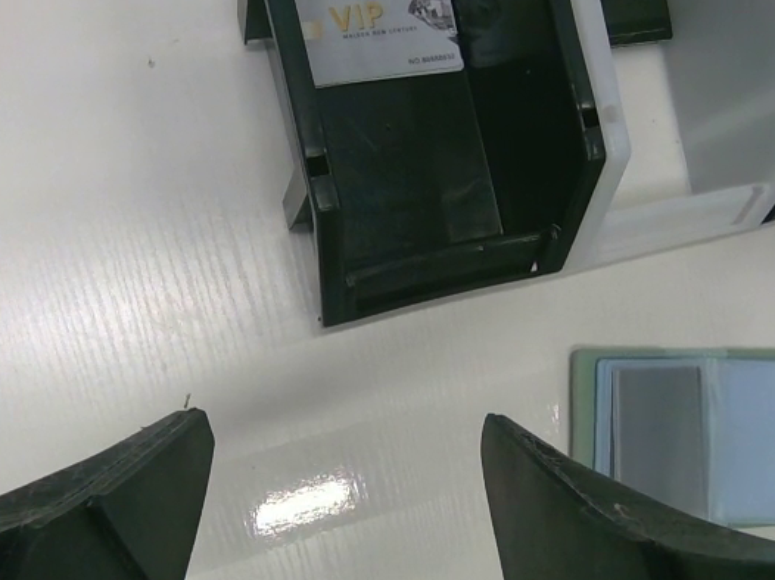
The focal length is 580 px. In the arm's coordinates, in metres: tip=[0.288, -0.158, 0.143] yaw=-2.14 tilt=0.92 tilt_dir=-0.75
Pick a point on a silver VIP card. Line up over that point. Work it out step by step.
Silver VIP card: at (382, 39)
Going straight down, the gripper lands at: (294, 394)
Error right in the image ≈ 0.041 m
Error up in the image ≈ 0.175 m
Image right, in the arm's axes = (cos(yaw), sin(yaw)) = (cos(-2.14), sin(-2.14)) = (-0.539, -0.842)
Image up, in the arm's axes = (-sin(yaw), cos(yaw)) = (0.842, -0.539)
Move = error right * image right + error up * image up = 0.041 * (-0.539, -0.842) + 0.175 * (0.842, -0.539) = (0.125, -0.129) m
Target = tip + move = (0.288, -0.158) + (0.125, -0.129) = (0.413, -0.287) m
Length of the move = sqrt(0.125^2 + (-0.129)^2) = 0.180 m
Lined up to begin with (within 0.02 m)? 0.180 >= 0.02, so no
